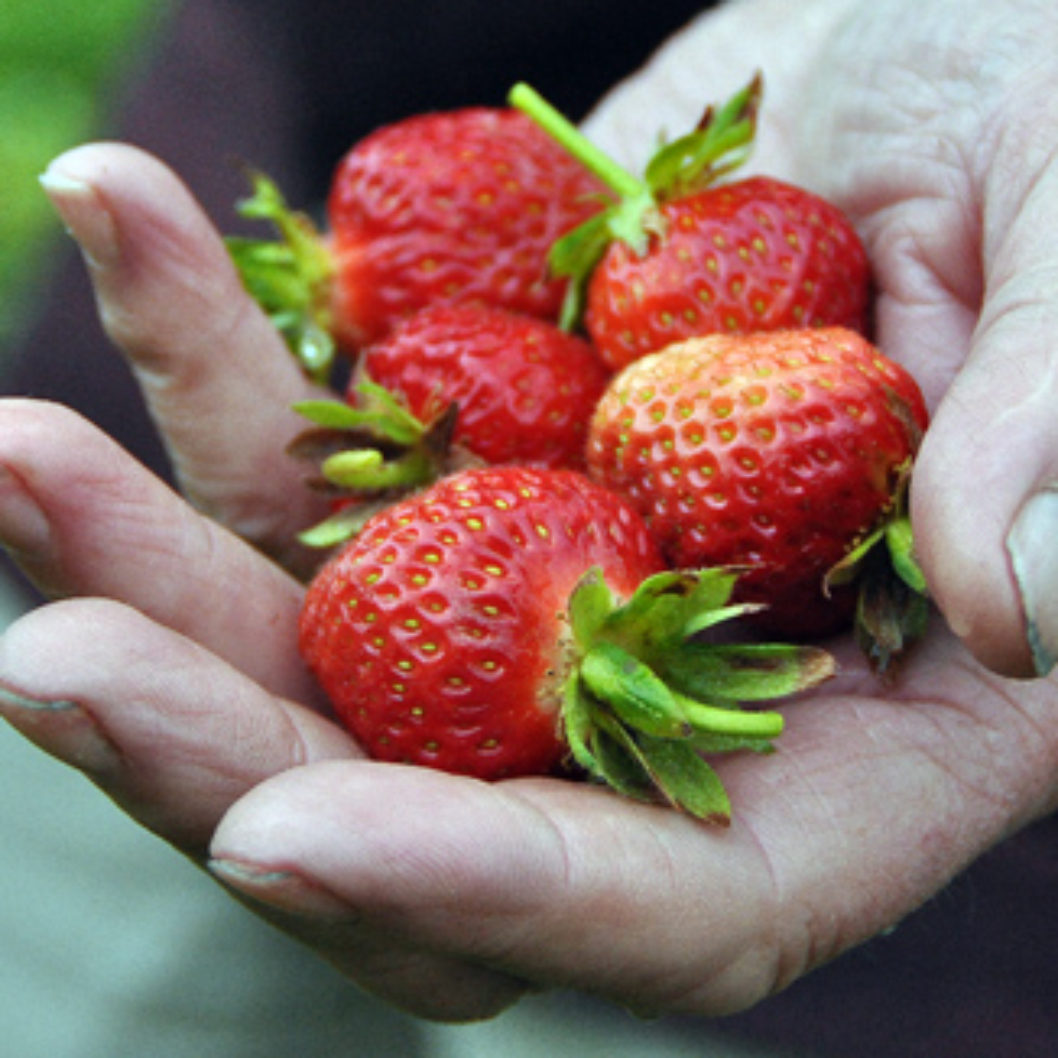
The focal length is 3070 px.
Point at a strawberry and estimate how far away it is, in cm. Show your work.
Pixel: (537, 644)
Endpoints: (309, 585), (816, 683)
Apparent span = √((816 - 309)² + (683 - 585)²) = 516 px
Real span ≈ 4.9 cm
Depth = focal length · real span / apparent span = 3070 · 4.9 / 516 = 29.2 cm
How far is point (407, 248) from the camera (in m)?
0.35
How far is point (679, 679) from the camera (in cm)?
29.1
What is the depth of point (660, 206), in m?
0.34
